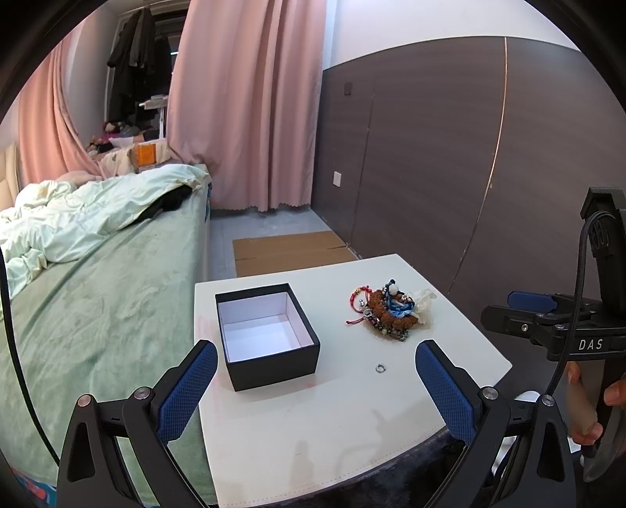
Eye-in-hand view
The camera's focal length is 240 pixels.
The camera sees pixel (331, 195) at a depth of 1.57 m.
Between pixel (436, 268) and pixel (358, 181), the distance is 0.66 m.
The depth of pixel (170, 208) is 0.68 m.
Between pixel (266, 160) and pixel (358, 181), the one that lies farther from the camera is pixel (266, 160).
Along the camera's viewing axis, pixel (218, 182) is 1.51 m out.
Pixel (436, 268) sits 0.84 m from the camera.
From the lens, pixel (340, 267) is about 0.48 m away.
